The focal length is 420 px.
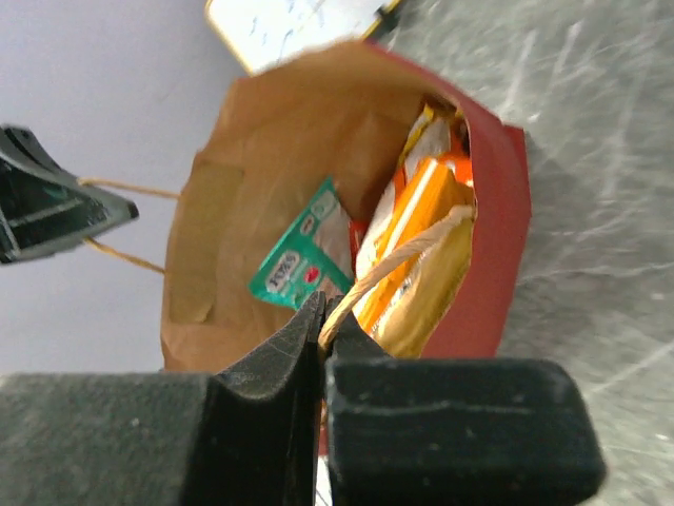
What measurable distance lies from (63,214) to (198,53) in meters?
0.495

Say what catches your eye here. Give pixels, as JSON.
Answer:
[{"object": "teal packet", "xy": [301, 258]}]

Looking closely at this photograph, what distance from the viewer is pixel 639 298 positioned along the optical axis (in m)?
0.334

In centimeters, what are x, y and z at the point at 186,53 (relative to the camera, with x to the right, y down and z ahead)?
(-25.9, -32.3, 67.4)

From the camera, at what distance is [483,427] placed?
0.029 meters

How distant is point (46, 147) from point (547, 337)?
70.8 centimetres

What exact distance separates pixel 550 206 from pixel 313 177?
0.733 ft

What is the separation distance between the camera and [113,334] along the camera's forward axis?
801 mm

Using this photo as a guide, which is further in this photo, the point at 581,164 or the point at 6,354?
the point at 6,354

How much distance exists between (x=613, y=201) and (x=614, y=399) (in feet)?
0.543

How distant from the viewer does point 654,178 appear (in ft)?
1.092

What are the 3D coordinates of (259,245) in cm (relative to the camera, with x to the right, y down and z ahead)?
(-7.3, -0.4, 35.6)

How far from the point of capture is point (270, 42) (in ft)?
1.938

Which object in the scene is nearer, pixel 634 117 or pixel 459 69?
pixel 634 117

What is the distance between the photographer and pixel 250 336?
36.3cm

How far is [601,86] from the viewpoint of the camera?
1.196 ft

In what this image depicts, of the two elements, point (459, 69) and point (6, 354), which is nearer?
point (459, 69)

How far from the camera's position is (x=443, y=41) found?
1.580 ft
